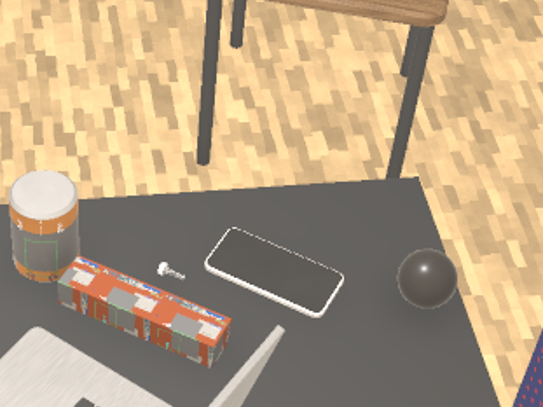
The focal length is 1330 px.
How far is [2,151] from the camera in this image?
8.700 feet

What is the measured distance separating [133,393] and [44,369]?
9.8 cm

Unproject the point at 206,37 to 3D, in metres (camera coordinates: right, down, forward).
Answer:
(-0.119, -0.304, 2.446)

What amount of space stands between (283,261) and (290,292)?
4.7 centimetres

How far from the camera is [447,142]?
9.152 feet

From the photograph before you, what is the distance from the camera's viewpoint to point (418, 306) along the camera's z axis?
1.478 meters

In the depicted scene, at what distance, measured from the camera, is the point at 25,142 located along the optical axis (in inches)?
105.32

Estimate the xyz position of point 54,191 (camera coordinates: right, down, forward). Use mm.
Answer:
(-232, -13, 1421)

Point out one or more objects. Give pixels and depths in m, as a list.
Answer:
- ball [426,278]: 1.452 m
- phone [274,273]: 1.504 m
- box [144,311]: 1.409 m
- can [44,224]: 1.402 m

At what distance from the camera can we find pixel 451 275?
146.2 centimetres

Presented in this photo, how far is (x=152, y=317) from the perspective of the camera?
1405mm

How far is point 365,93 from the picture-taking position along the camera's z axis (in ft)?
9.430

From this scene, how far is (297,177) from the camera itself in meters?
2.677
